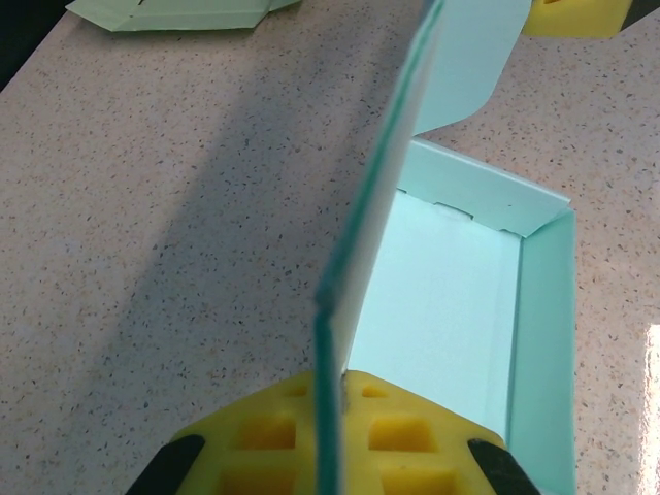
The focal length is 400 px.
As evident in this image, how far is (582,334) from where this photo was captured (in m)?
0.228

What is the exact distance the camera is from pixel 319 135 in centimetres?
31.5

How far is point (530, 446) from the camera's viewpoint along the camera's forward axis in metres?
0.188

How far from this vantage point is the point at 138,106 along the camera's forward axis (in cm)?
35.9

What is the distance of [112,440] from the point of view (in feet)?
0.802

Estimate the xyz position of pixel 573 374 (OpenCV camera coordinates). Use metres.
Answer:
(0.112, 0.059, 0.182)

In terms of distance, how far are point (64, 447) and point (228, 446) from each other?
258mm

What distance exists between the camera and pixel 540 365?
0.659 feet

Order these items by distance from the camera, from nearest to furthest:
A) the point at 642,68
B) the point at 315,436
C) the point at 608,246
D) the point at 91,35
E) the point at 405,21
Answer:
the point at 315,436
the point at 608,246
the point at 642,68
the point at 405,21
the point at 91,35

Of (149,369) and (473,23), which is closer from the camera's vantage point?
(473,23)

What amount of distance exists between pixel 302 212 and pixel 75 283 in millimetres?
176

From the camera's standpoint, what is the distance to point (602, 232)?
0.249m

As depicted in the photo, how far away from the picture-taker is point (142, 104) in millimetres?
360

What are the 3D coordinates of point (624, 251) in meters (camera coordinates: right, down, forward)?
(0.180, 0.003, 0.242)

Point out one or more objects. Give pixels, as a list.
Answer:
- tall pale-blue panel [384, 206]

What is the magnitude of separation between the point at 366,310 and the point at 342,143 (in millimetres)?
141

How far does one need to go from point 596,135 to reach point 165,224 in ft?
1.041

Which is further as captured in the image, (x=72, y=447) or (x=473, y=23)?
(x=72, y=447)
